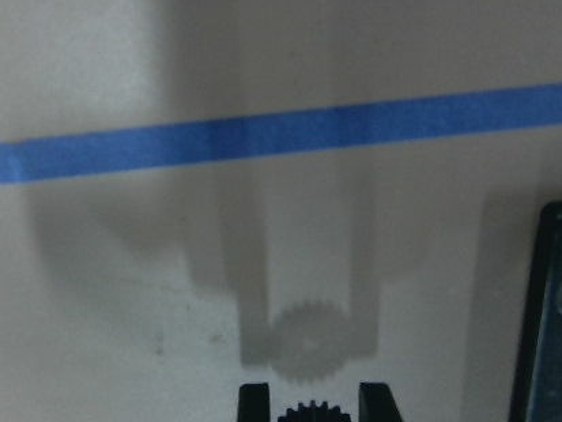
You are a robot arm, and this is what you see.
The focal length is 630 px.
The point at (325, 121) is how far from the camera? Reply in plain English.
Answer: Relative to the camera, the point at (325, 121) sits at a depth of 0.14 m.
How far is it from the point at (168, 268) over to the point at (325, 121)? Reply in plain English.
Answer: Between the point at (168, 268) and the point at (325, 121), the distance is 0.05 m.
what depth is the point at (121, 153) at
Reply in plain English.
Answer: Seen from the camera, the point at (121, 153) lies at a depth of 0.14 m.
How far is the point at (248, 97) away from the point at (121, 153)? Reply in plain English.
Answer: In the real scene, the point at (248, 97) and the point at (121, 153) are separated by 0.03 m, point to point.
please estimate depth for the point at (168, 268)
Reply in plain English.
Answer: The image puts the point at (168, 268) at a depth of 0.15 m.
The point at (438, 338) or the point at (248, 97), which one's closer? Reply in plain English.
Answer: Depth-wise, of the point at (248, 97) and the point at (438, 338), the nearer is the point at (248, 97).
Estimate the distance that separates the point at (79, 259) and the point at (305, 169). Reply in plain English.
Answer: distance from the point at (79, 259) to the point at (305, 169) is roughly 0.06 m
